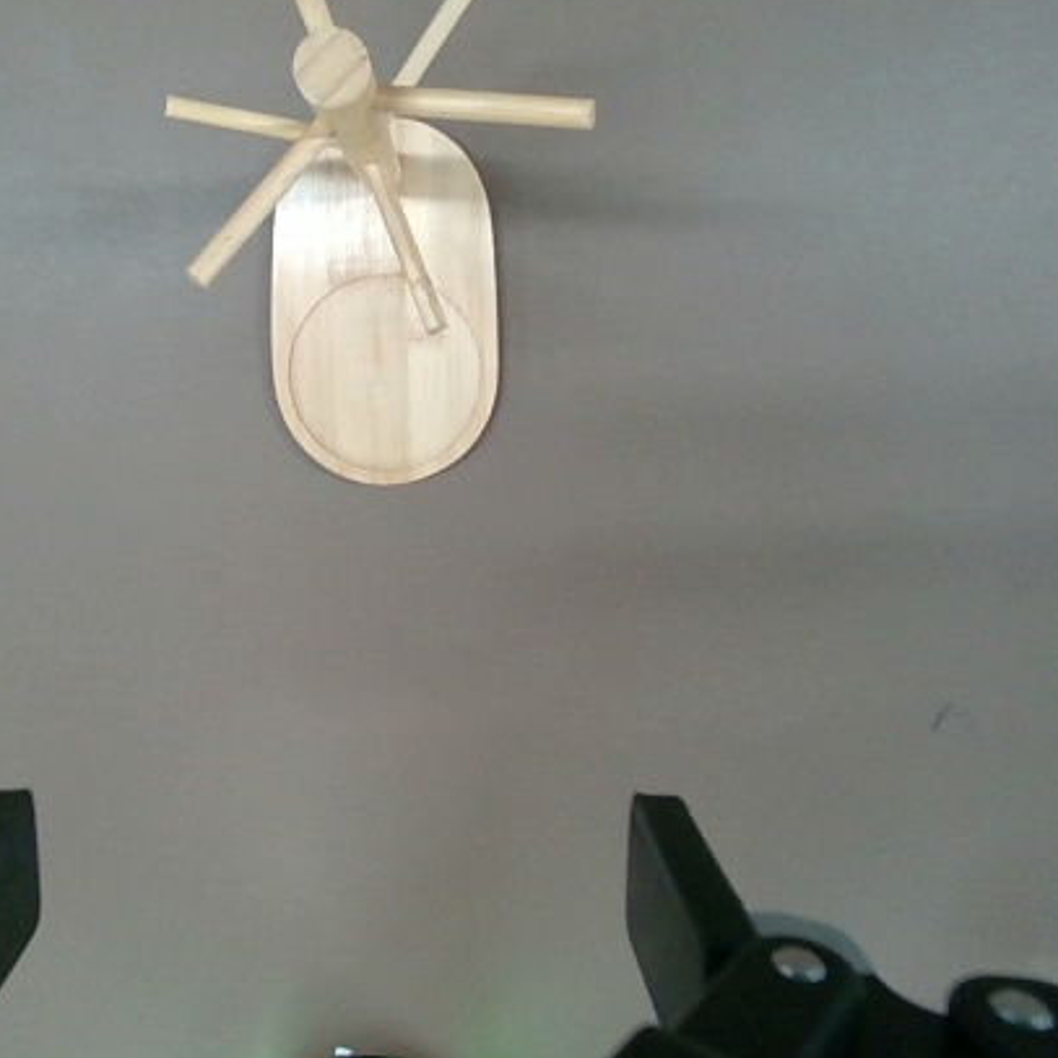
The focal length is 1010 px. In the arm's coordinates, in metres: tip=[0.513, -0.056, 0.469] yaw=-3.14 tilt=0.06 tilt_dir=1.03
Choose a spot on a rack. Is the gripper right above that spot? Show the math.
Rack: at (336, 84)
Spot straight below the gripper: (402, 469)
Offset right in the image ≈ -0.013 m
Offset up in the image ≈ 0.168 m
Image right, in the arm's axes = (cos(yaw), sin(yaw)) = (cos(-3.14), sin(-3.14)) = (-1.000, -0.002)
Image up, in the arm's axes = (-sin(yaw), cos(yaw)) = (0.002, -1.000)
Move = offset right · image right + offset up · image up = -0.013 · (-1.000, -0.002) + 0.168 · (0.002, -1.000) = (0.013, -0.168) m
Goal = tip + move = (0.513, -0.056) + (0.013, -0.168) = (0.526, -0.224) m
Length of the move = √(0.013² + (-0.168)²) = 0.169 m
Lined up (within 0.02 m)? 0.169 ≥ 0.02, so no
